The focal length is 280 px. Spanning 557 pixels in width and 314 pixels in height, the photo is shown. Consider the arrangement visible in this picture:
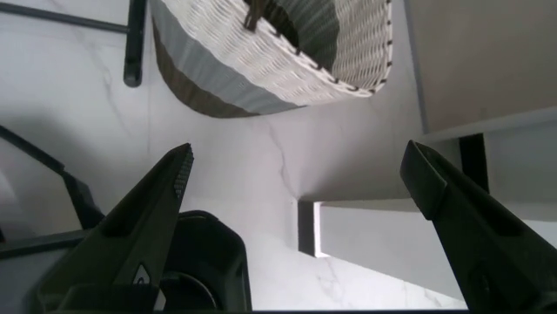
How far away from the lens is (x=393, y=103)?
104.6 centimetres

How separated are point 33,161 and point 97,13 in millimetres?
448

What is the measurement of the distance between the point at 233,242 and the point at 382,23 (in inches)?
16.45

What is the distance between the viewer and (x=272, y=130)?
83.8 centimetres

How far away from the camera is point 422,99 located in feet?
3.555

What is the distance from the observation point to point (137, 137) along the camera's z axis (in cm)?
69.1

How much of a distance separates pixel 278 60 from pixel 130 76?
0.458 metres

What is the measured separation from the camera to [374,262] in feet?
1.926

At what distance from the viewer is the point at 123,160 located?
2.220 ft

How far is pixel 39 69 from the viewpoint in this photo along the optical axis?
2.050 ft

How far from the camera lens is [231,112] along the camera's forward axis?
68.3 cm

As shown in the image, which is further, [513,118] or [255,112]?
[513,118]

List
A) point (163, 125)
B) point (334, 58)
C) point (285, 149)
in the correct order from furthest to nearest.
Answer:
point (285, 149) → point (163, 125) → point (334, 58)

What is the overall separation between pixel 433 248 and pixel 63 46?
2.864 ft

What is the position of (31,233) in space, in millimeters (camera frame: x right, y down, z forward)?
(-350, 111, 399)

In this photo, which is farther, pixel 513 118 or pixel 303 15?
pixel 513 118

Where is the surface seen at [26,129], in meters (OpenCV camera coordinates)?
(-0.542, -0.056, 0.606)

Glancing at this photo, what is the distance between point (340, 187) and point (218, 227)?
0.721 metres

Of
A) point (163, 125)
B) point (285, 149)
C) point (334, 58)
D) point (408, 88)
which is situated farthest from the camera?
point (408, 88)

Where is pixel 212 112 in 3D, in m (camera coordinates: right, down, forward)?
(-0.162, -0.111, 0.719)

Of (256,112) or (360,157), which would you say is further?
(360,157)

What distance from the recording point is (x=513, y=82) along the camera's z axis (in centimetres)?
83.6

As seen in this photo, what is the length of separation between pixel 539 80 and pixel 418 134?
1.235 ft
